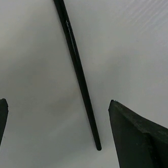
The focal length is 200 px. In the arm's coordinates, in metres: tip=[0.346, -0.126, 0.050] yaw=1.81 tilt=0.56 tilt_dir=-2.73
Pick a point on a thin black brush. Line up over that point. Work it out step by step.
Thin black brush: pixel (72, 54)
Spot straight below the gripper: (63, 85)
Error right in the image ≈ 0.009 m
Error up in the image ≈ 0.031 m
Image right, in the arm's axes = (cos(yaw), sin(yaw)) = (cos(1.81), sin(1.81)) = (-0.237, 0.972)
Image up, in the arm's axes = (-sin(yaw), cos(yaw)) = (-0.972, -0.237)
Move = error right * image right + error up * image up = 0.009 * (-0.237, 0.972) + 0.031 * (-0.972, -0.237) = (-0.032, 0.001) m
Target = tip + move = (0.346, -0.126) + (-0.032, 0.001) = (0.314, -0.125) m
Length of the move = sqrt((-0.032)^2 + 0.001^2) = 0.032 m
Lined up already (within 0.02 m)? 0.032 >= 0.02, so no
